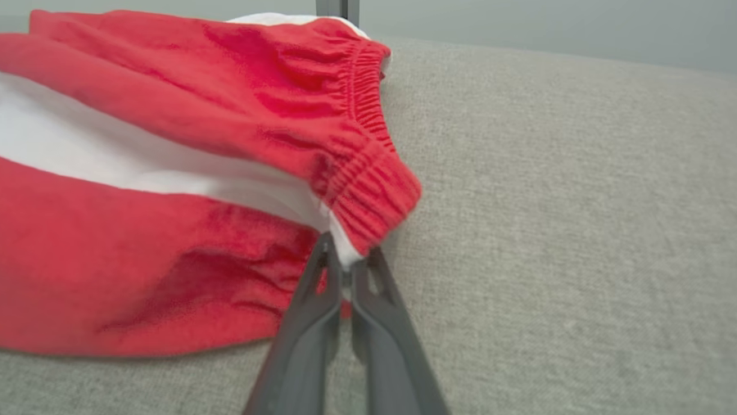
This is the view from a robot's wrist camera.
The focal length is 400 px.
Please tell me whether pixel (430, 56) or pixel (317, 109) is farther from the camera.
pixel (430, 56)
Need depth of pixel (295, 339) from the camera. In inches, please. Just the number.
2.8
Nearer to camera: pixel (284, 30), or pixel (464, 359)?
pixel (464, 359)
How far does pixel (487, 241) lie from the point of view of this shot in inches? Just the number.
6.0
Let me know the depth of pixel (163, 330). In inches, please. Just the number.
4.5
